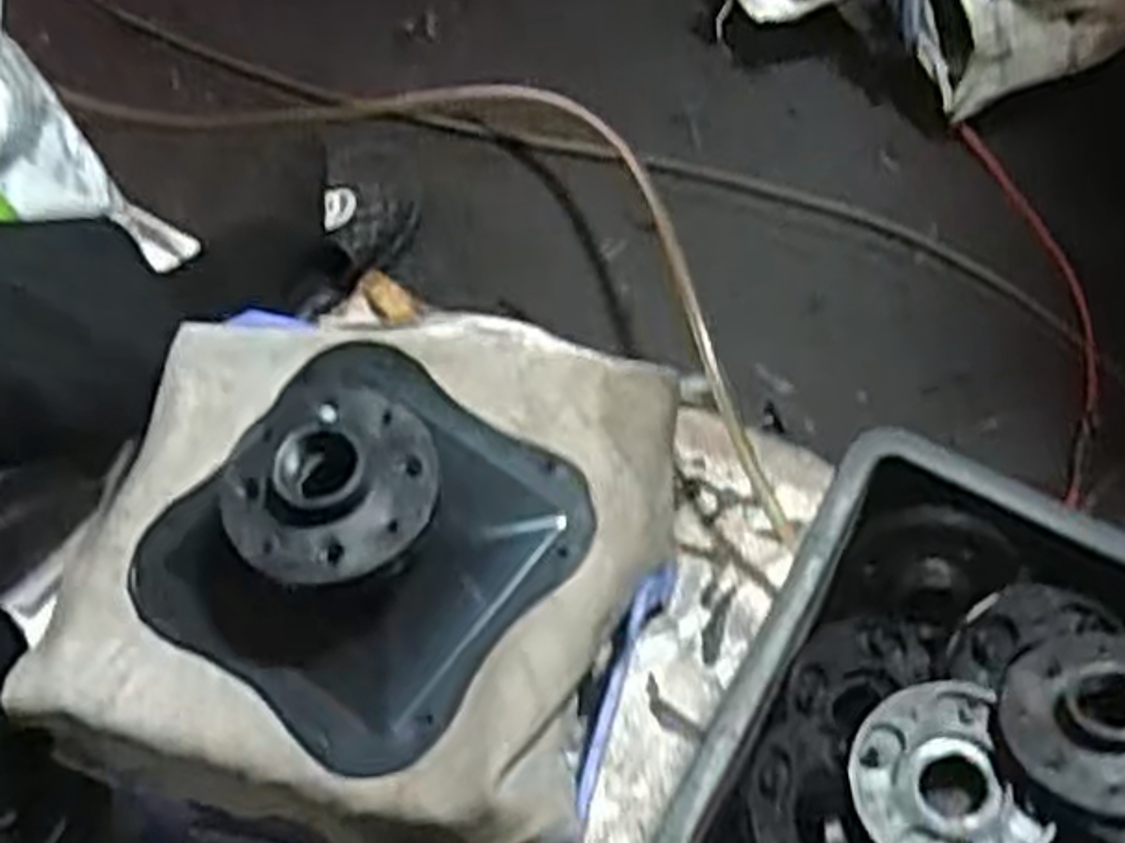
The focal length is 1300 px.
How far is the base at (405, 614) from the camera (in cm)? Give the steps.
Edges: (558, 455), (311, 757)
Physical size ≈ 18.1 cm
Size in pixels = sqrt((558 - 311)^2 + (757 - 455)^2) = 390 px
Depth = focal length * physical size / size in pixels = 1300 * 18.1 / 390 = 60.3 cm
